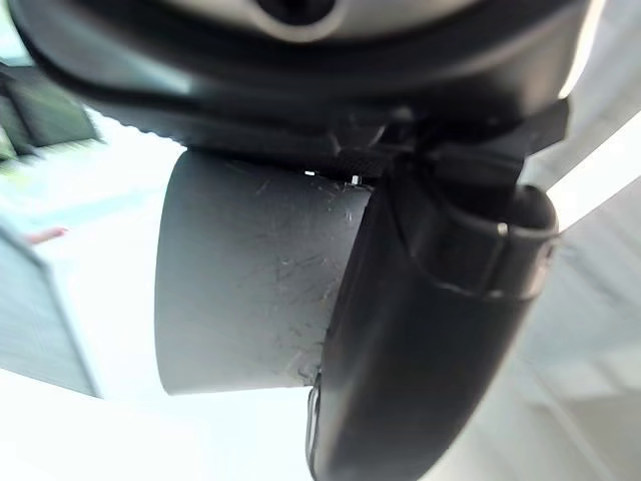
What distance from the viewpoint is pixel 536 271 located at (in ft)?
0.18

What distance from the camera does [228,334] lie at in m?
0.09

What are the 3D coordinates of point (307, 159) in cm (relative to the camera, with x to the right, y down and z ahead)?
(-0.6, -2.2, 7.2)

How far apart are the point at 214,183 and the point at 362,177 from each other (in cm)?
4.1

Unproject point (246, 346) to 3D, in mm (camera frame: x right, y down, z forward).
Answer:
(-25, 26, 86)

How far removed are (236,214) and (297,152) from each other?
0.087 ft

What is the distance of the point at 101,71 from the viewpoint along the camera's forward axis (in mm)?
50

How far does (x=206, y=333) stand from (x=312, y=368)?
0.104 feet

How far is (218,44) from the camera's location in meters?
0.04

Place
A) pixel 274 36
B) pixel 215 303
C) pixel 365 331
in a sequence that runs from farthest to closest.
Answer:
pixel 215 303
pixel 365 331
pixel 274 36

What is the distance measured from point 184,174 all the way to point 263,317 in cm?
4.5

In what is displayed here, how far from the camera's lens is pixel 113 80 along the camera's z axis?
5.1cm

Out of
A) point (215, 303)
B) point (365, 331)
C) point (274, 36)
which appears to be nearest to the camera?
point (274, 36)

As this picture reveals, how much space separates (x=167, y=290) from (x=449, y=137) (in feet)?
0.25

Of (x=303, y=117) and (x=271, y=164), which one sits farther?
(x=271, y=164)

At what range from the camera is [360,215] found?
8.8cm

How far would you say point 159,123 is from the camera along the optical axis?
6.2 centimetres

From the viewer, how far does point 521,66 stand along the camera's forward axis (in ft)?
0.14

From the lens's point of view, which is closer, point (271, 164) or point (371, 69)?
point (371, 69)

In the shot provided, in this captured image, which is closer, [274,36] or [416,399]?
[274,36]

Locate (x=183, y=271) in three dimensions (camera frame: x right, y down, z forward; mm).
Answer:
(-40, 5, 82)

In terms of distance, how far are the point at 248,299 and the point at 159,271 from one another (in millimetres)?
25

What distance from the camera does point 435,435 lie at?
70 mm
